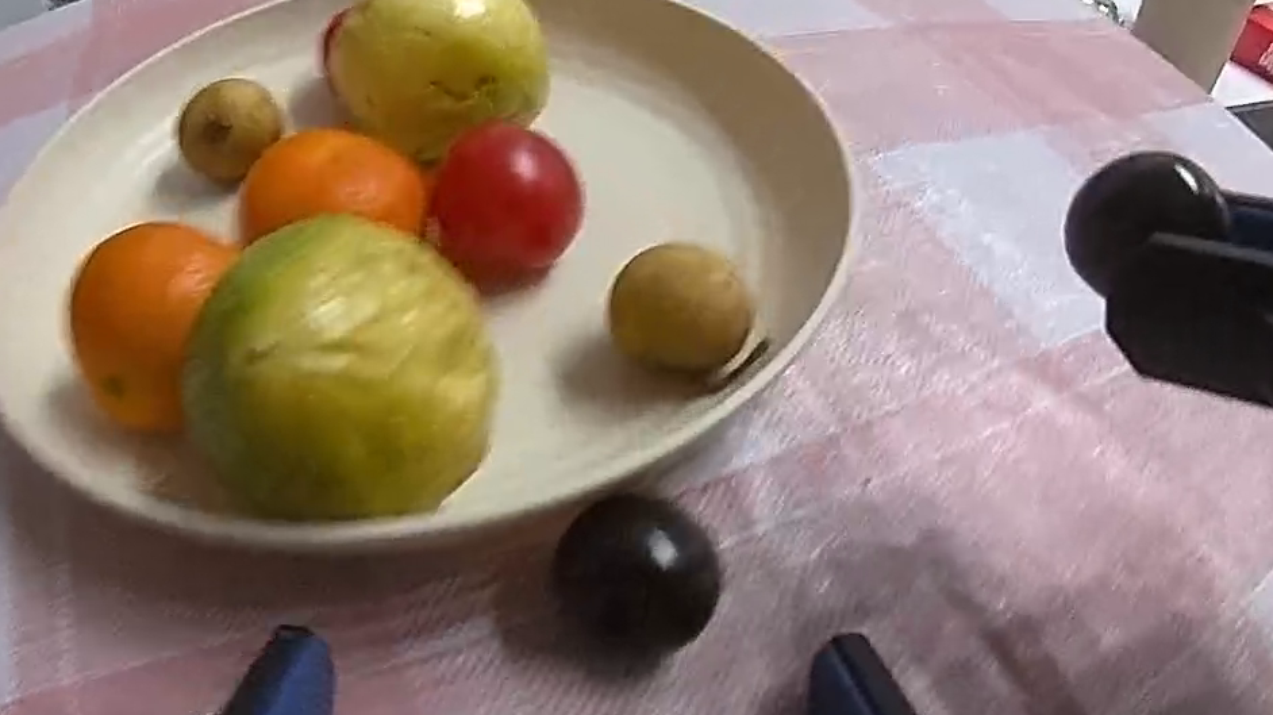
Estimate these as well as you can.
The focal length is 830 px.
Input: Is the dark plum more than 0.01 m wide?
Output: Yes.
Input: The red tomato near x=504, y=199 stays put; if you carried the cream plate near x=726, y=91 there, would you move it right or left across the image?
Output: Left.
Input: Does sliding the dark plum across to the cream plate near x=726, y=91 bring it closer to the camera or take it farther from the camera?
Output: Farther.
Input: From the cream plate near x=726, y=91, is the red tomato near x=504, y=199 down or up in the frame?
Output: Down.
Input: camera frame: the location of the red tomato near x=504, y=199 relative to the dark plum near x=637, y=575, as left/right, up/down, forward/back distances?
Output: 0.025 m left; 0.075 m up; 0.050 m forward.
